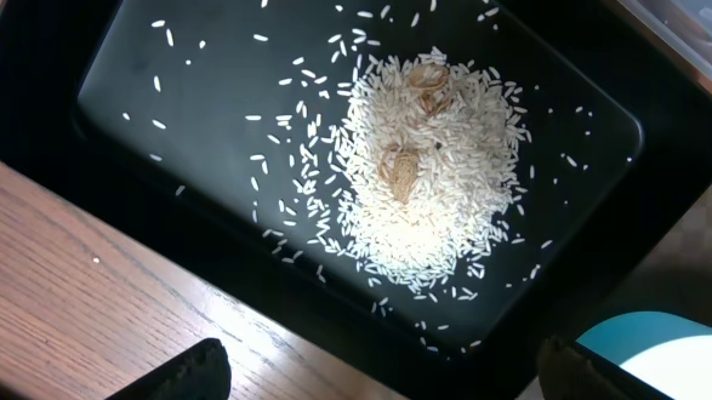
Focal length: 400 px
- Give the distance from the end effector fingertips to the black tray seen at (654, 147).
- My estimate: 19 cm.
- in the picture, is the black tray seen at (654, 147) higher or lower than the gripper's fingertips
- In the picture, the black tray seen at (654, 147) appears higher than the gripper's fingertips.
